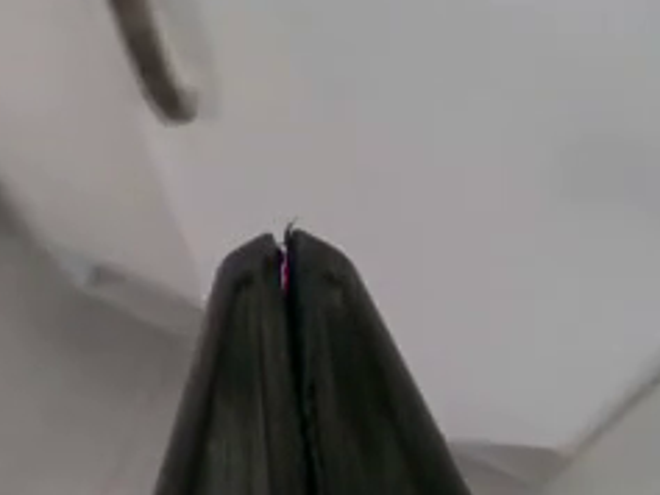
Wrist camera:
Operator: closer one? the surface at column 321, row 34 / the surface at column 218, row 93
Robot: surface at column 321, row 34
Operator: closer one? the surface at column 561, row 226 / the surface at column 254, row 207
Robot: surface at column 561, row 226
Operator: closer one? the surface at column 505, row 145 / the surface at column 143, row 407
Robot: surface at column 505, row 145
